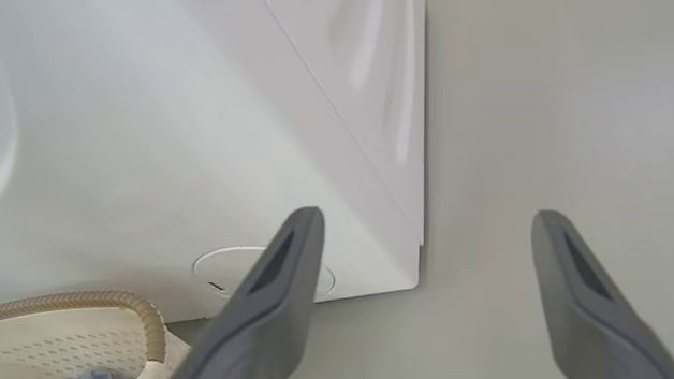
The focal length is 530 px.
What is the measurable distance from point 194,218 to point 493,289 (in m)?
0.223

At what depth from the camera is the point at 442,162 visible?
48.8 cm

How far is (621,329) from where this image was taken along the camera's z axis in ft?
0.235

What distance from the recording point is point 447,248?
442 mm

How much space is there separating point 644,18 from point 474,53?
170mm

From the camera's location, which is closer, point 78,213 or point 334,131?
point 334,131

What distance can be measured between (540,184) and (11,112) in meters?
0.365

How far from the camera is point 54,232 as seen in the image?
0.382 m

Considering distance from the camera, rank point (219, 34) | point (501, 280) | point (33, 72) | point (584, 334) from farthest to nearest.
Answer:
point (501, 280) → point (33, 72) → point (219, 34) → point (584, 334)

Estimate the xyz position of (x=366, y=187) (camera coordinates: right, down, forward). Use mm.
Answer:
(19, -1, 348)

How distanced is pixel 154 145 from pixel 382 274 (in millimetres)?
191

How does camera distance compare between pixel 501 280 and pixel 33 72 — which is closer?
pixel 33 72

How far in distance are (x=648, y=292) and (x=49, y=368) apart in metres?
0.505

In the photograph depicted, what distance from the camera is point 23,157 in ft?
1.004

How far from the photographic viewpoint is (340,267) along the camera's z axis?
0.394 meters

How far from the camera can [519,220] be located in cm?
42.2

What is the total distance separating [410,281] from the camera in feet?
1.329

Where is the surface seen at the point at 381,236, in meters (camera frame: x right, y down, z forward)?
(0.030, 0.032, 0.357)

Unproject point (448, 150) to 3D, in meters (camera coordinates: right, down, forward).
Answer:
(0.104, -0.036, 0.492)

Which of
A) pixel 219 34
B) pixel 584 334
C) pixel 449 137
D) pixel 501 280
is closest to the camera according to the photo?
pixel 584 334

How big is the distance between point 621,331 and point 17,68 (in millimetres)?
262

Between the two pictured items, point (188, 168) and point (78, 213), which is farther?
point (78, 213)

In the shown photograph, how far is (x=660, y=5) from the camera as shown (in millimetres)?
460
